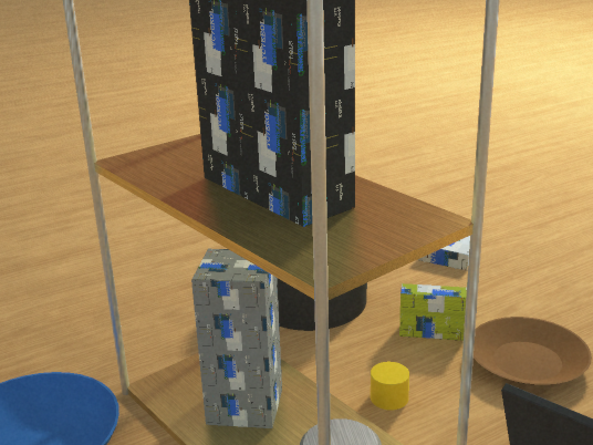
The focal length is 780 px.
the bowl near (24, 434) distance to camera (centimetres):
89.7
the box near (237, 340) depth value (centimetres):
83.6
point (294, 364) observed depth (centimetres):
100.9
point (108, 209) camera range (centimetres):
148.9
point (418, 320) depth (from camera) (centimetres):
104.4
